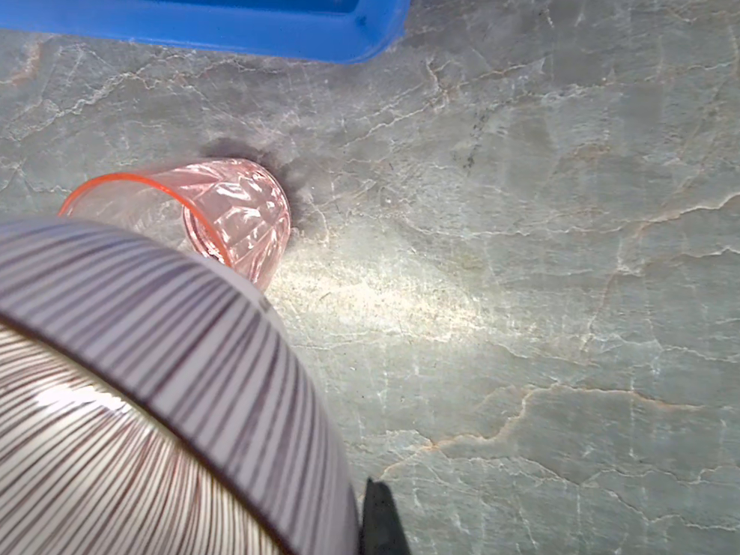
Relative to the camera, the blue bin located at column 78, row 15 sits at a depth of 14.9 cm.
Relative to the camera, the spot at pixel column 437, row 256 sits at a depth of 26.1 cm.
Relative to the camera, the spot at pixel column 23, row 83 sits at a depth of 27.1 cm.
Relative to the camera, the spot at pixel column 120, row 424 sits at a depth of 13.3 cm.
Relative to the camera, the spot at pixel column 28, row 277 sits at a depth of 6.0 cm.
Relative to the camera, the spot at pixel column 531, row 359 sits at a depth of 27.1 cm.
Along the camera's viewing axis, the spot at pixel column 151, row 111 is 26.2 cm out.
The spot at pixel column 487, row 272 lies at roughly 25.9 cm from the camera.
